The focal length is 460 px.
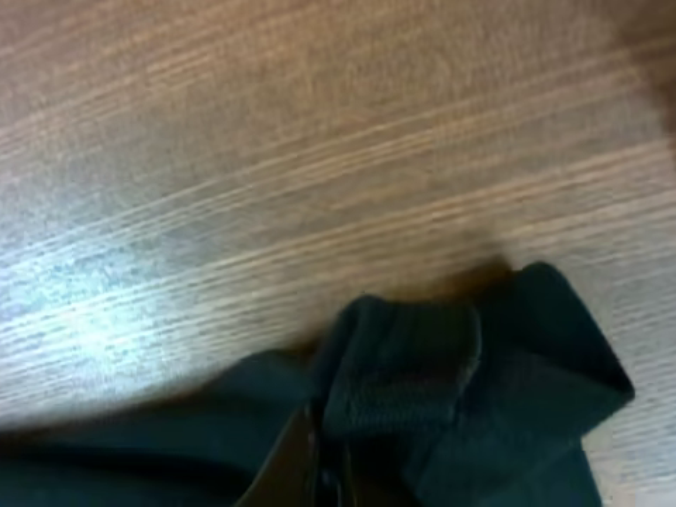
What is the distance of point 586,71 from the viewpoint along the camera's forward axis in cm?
13.4

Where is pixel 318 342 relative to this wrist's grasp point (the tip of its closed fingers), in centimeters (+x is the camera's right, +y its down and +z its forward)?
(-0.6, -0.5, 5.7)

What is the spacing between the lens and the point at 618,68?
0.132 metres

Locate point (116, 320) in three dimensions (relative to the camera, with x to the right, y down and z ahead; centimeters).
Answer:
(-7.9, 2.4, 16.2)

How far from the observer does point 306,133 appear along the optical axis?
0.484 ft

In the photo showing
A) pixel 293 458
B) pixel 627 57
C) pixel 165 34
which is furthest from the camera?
pixel 165 34

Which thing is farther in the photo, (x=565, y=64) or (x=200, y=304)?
(x=200, y=304)

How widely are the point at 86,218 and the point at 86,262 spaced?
0.61 inches

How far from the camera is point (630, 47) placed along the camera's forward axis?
0.431 ft

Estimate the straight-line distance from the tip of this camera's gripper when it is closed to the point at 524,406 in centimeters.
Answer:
7.0

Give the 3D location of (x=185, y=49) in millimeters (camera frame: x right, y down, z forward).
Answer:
(-51, -68, 152)

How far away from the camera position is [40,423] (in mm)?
170

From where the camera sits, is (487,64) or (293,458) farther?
(487,64)

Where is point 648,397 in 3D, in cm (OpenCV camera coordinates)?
(9.4, 4.4, 13.7)

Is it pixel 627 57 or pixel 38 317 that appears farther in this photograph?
pixel 38 317

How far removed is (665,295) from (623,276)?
1.3cm

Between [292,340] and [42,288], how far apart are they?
9.5cm

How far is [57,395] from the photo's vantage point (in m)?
0.168

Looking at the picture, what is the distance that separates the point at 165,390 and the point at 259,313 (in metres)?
0.045

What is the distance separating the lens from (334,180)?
0.147 m

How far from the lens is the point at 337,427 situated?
0.077 metres

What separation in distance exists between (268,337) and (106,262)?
64 millimetres

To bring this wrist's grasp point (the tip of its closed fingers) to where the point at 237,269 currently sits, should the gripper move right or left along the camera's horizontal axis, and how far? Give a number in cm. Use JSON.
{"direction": "left", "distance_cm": 3.4}

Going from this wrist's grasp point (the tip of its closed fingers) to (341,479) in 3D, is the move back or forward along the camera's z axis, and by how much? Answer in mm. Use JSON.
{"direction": "back", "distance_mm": 33}

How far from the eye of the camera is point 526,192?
139 mm

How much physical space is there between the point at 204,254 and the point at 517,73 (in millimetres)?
115

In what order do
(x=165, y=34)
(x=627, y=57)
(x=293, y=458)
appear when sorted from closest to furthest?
(x=293, y=458)
(x=627, y=57)
(x=165, y=34)
